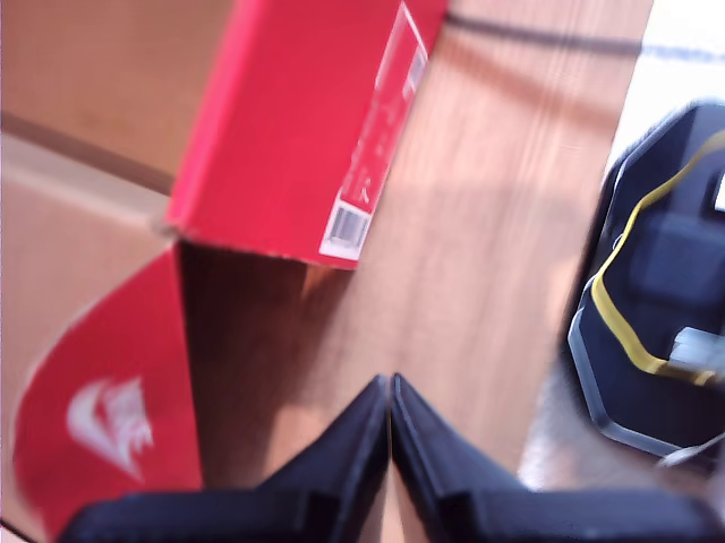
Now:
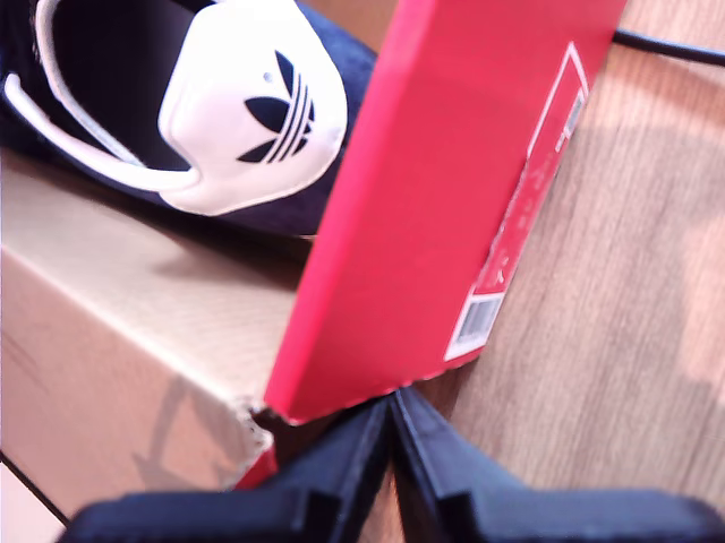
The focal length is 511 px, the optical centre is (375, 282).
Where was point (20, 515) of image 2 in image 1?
out of view
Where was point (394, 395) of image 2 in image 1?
on the gripper
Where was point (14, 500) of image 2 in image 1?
out of view
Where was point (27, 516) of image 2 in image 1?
out of view
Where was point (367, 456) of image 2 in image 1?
on the gripper
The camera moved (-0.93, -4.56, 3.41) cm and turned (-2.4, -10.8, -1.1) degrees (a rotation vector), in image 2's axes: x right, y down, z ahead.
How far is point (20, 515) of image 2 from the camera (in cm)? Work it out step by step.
Same point in image 1: out of view, so can't triangulate
Estimated depth ≈ 26.6 cm
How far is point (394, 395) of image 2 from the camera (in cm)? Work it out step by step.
Same point in image 1: it moves with the camera, so can't triangulate
Estimated depth ≈ 11.7 cm
